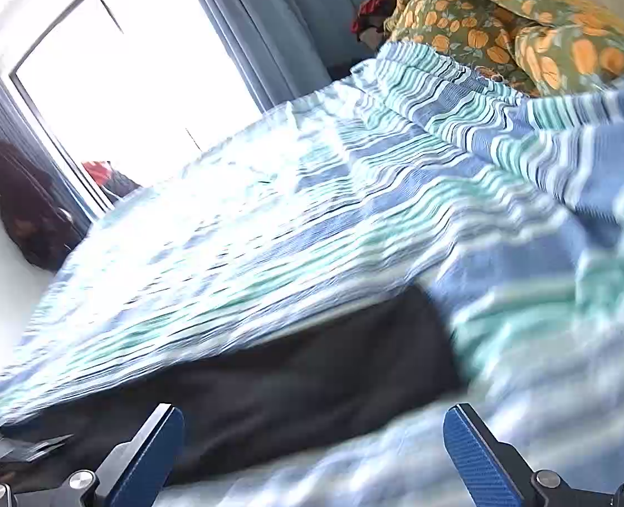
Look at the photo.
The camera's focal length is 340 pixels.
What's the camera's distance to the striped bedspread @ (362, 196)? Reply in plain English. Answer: The striped bedspread @ (362, 196) sits about 0.502 meters away.
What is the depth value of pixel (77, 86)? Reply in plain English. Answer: About 2.272 meters.
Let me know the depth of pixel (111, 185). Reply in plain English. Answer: I'd estimate 2.896 meters.
